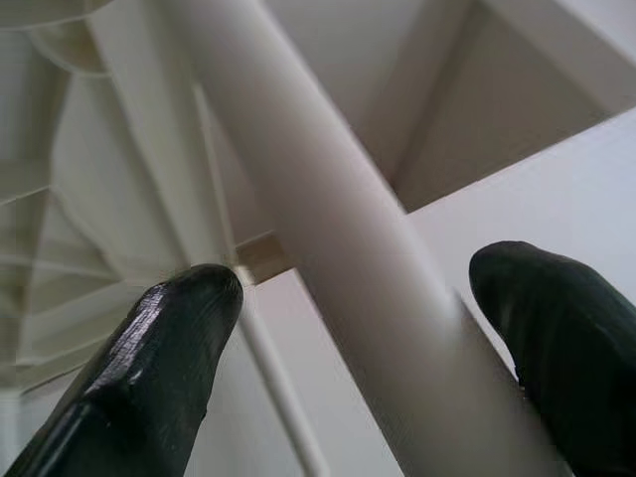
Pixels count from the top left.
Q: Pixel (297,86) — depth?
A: Pixel (297,86) is at a depth of 3.7 inches.
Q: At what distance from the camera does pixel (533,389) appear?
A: The estimated depth of pixel (533,389) from the camera is 2.8 inches.
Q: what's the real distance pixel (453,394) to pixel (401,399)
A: Pixel (453,394) and pixel (401,399) sit about 0.4 inches from each other.
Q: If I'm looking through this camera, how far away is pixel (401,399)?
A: The range from the camera to pixel (401,399) is 2.8 inches.
